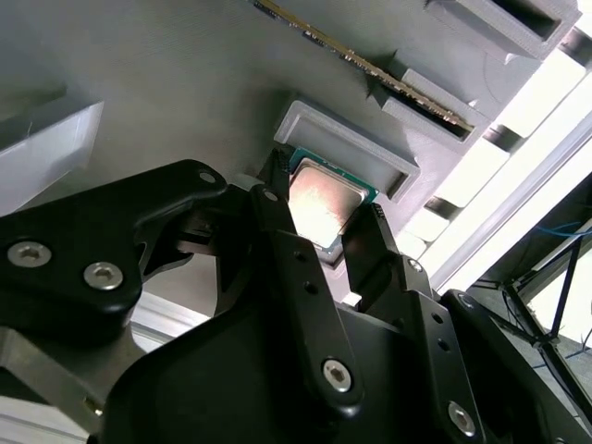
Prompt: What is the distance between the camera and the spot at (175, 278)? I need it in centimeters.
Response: 19.7 centimetres.

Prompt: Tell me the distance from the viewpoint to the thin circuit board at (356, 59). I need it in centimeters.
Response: 11.5 centimetres.

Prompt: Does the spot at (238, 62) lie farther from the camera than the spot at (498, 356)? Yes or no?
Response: Yes.

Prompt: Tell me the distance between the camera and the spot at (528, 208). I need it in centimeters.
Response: 17.3 centimetres.

